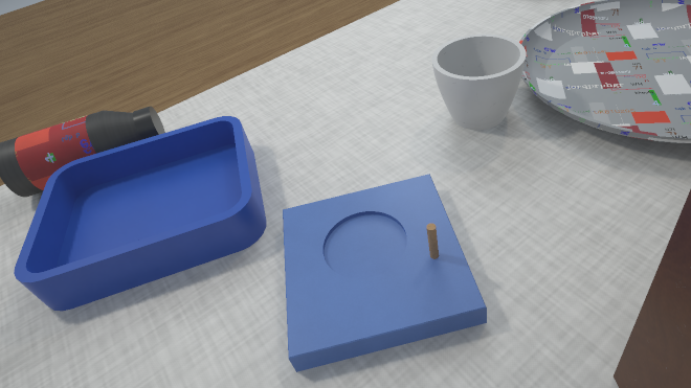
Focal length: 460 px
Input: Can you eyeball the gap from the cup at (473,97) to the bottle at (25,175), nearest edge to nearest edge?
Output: 9 inches
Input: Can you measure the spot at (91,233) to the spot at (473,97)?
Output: 11 inches
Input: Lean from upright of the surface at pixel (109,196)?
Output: 90 deg
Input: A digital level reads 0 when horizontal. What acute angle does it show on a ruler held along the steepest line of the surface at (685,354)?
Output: 90 deg
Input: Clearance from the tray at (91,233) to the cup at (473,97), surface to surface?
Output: 6 inches
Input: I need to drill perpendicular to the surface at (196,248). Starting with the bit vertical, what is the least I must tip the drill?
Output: 90 deg
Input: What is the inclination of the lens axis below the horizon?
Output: 43 deg
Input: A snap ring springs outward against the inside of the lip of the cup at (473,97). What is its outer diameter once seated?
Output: 2 inches
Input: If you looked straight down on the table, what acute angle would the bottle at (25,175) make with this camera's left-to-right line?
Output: 18 deg
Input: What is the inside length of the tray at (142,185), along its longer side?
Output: 5 inches
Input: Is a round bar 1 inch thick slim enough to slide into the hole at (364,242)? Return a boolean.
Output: True
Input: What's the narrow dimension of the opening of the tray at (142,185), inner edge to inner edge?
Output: 4 inches
